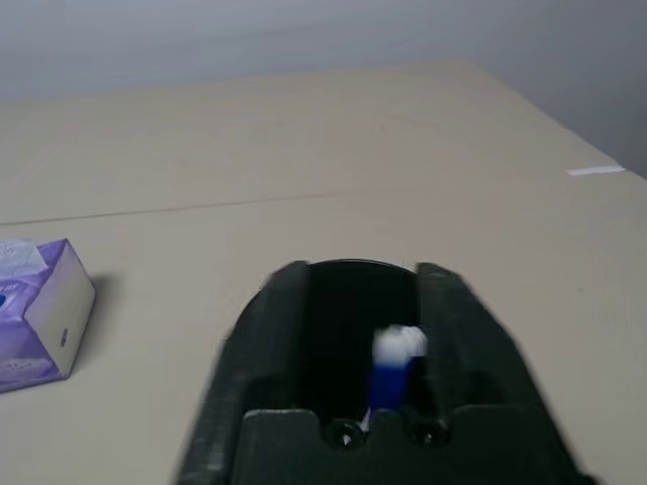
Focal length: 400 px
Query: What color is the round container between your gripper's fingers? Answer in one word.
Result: Black
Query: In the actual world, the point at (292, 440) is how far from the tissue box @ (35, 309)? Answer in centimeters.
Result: 27.0 cm
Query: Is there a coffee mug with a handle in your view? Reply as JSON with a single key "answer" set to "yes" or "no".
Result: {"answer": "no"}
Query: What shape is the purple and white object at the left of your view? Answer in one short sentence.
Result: It is shaped like a rectangular box.
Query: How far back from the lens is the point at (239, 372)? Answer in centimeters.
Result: 7.8 cm
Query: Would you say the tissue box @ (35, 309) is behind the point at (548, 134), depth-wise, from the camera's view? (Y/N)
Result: N
